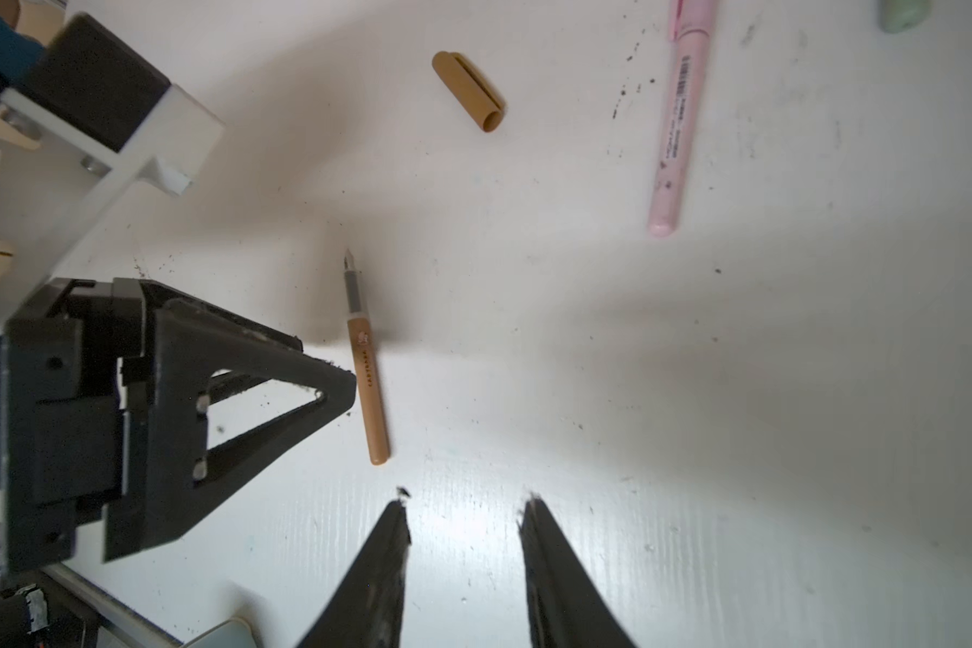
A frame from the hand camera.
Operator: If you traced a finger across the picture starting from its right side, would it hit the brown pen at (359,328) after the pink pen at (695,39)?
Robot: yes
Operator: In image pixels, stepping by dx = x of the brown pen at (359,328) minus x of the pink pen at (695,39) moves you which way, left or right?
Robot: left
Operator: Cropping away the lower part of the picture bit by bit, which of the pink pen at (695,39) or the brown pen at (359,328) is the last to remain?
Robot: the pink pen
